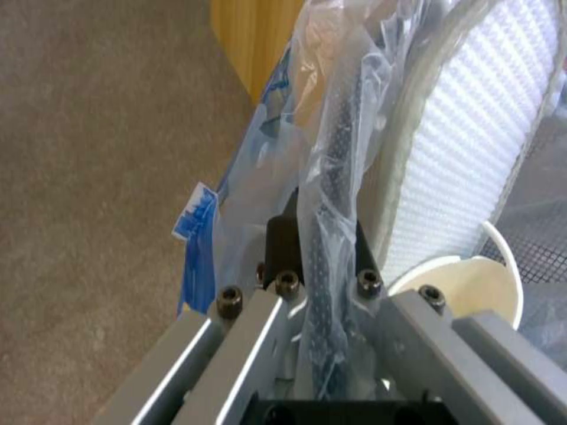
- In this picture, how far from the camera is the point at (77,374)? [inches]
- 16.3 in.
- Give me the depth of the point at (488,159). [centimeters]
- 15.4 cm.
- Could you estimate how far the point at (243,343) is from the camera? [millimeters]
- 75 mm.
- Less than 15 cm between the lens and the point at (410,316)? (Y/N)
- Y.
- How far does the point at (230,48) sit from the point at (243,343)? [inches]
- 24.3 in.
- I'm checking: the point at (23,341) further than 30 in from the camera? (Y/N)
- N.
